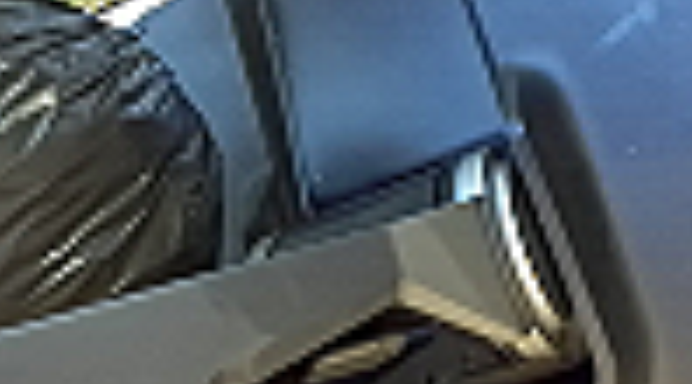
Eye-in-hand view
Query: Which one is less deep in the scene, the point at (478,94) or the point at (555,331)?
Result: the point at (555,331)
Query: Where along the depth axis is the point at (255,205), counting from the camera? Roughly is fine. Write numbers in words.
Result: four hundred ninety-five millimetres
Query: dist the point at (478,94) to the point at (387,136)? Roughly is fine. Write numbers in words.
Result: eighty-one millimetres
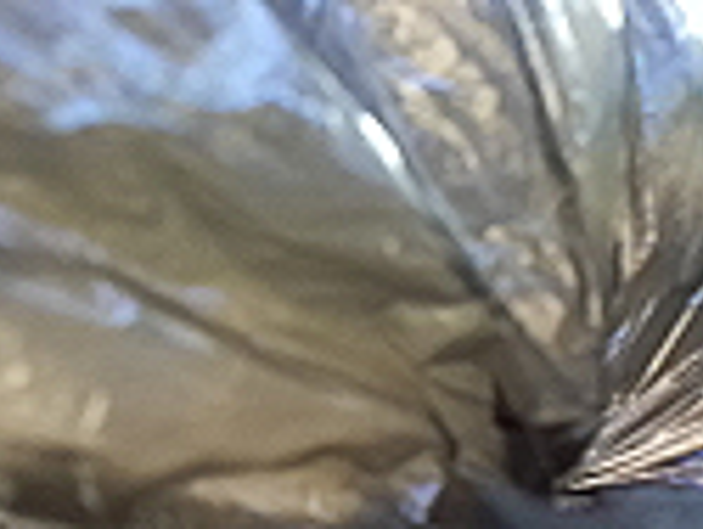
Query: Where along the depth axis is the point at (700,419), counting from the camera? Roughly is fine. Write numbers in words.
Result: one hundred forty-seven millimetres
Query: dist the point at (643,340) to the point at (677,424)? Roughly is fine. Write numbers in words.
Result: twenty-eight millimetres
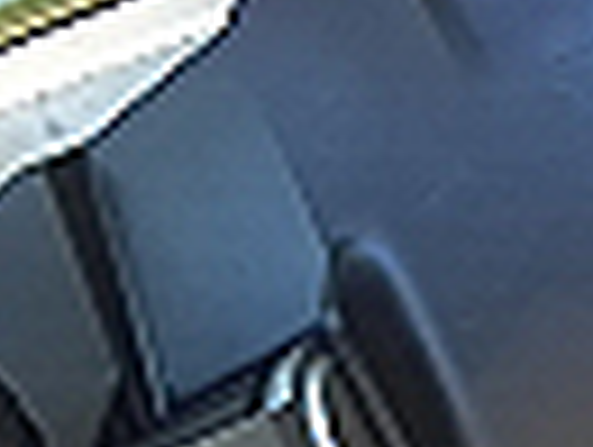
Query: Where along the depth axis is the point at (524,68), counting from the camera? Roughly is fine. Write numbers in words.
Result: four hundred thirty-nine millimetres
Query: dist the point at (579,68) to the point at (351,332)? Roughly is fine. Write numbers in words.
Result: one hundred eighty-seven millimetres
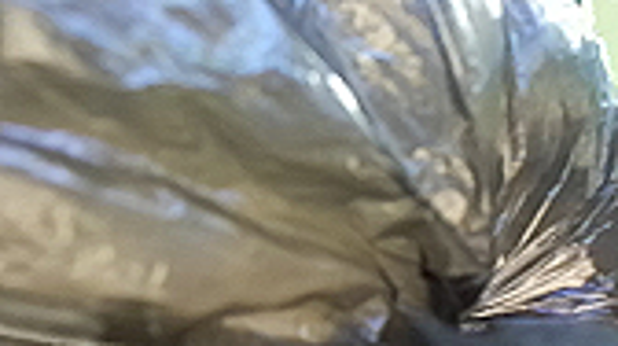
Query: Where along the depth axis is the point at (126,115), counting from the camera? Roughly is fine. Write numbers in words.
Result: eighty-four millimetres
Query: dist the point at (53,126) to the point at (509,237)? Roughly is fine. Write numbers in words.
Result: one hundred fifty-eight millimetres
